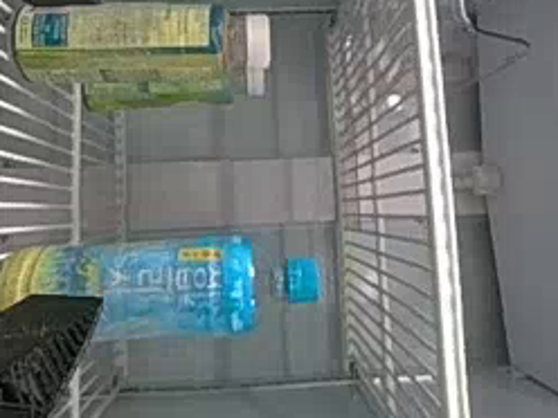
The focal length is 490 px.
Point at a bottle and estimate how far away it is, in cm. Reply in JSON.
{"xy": [176, 286], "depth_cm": 30.5}
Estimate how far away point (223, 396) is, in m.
0.56
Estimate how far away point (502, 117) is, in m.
0.59
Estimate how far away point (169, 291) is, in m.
0.30
